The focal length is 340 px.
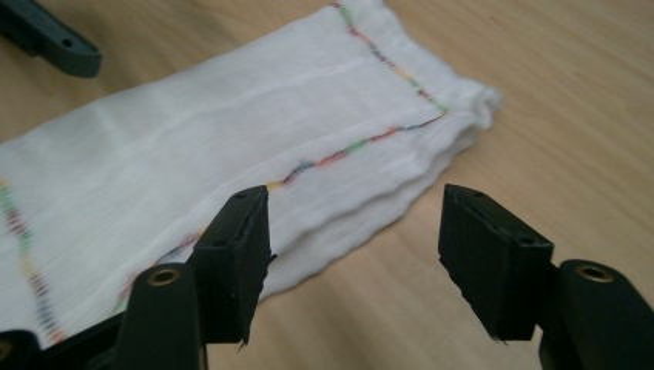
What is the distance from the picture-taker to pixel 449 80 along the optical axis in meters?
0.213

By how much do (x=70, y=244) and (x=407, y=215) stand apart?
0.161 metres

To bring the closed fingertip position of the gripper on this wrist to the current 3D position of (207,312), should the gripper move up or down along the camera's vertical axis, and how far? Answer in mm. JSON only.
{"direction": "down", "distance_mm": 20}

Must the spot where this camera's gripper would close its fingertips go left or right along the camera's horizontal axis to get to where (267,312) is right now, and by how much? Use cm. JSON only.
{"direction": "left", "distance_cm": 3.4}

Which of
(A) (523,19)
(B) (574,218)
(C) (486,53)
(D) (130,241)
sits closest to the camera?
(D) (130,241)

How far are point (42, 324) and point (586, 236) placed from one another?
254 millimetres

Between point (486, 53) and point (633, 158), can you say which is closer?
point (633, 158)

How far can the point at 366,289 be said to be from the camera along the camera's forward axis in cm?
15.1

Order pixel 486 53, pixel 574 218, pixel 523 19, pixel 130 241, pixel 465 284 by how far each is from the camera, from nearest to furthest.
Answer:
pixel 465 284
pixel 130 241
pixel 574 218
pixel 486 53
pixel 523 19

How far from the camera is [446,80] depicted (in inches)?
8.42

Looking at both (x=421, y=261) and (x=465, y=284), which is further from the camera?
(x=421, y=261)

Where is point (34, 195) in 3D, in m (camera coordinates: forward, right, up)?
(0.165, -0.144, -0.005)

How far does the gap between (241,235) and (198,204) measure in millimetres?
95

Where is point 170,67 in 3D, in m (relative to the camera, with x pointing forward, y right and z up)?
(0.214, -0.100, 0.076)

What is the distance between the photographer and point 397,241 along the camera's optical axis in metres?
0.164

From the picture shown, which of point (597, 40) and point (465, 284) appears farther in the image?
point (597, 40)

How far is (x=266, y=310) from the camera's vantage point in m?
0.144

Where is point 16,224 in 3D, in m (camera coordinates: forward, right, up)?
(0.157, -0.146, -0.019)

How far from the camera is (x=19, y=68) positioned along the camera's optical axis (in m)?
0.206

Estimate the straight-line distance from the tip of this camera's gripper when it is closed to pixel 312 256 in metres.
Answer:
0.055

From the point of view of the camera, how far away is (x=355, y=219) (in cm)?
16.5

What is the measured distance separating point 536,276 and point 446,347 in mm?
87

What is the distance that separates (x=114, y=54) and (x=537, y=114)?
275 mm

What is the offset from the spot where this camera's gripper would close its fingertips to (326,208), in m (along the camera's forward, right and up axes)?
(0.052, -0.009, -0.005)

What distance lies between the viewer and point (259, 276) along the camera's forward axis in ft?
0.287

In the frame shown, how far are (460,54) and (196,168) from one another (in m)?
0.194

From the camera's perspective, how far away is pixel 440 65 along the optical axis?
0.718 ft
